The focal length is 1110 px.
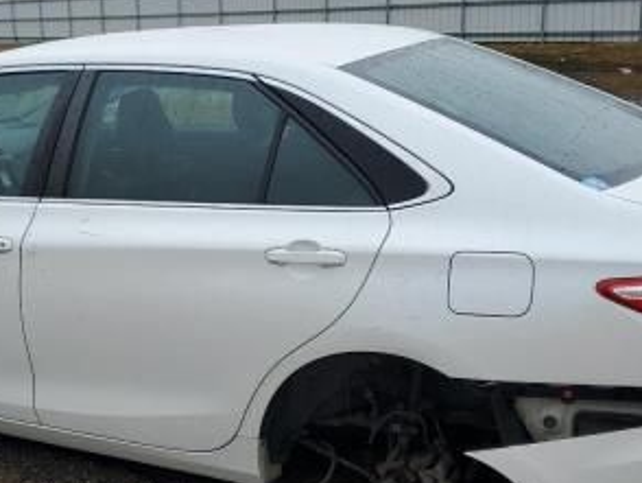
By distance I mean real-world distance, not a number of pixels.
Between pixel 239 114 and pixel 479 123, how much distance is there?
736 millimetres

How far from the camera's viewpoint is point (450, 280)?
297cm

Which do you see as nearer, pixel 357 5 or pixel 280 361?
pixel 280 361

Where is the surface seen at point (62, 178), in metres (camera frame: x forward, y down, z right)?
(3.66, -0.21, -0.86)

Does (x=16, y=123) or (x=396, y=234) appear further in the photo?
(x=16, y=123)

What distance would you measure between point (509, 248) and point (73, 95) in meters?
1.63

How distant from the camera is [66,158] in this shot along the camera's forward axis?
367 cm

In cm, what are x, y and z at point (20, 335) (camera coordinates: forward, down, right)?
(366, 31, -101)

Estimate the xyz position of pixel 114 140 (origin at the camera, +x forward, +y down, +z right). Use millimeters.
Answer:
(3652, -332, -683)

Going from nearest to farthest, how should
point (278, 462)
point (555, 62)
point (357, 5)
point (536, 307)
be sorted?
point (536, 307)
point (278, 462)
point (555, 62)
point (357, 5)

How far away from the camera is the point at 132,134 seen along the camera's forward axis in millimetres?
3639

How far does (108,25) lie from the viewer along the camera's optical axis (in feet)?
131

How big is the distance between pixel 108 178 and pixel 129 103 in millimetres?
263

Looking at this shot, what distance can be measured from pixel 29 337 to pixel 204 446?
713mm

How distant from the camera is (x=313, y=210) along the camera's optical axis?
3.22 metres

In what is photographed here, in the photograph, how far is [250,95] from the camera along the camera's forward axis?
345 cm

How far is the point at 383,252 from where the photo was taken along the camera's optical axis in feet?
10.0

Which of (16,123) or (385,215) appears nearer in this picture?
(385,215)

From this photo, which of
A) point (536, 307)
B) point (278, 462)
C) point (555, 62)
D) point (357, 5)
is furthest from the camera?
point (357, 5)

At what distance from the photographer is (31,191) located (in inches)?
145

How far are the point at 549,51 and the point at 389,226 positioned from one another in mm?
25027

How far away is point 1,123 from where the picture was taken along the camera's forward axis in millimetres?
3883

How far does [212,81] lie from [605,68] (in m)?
20.9
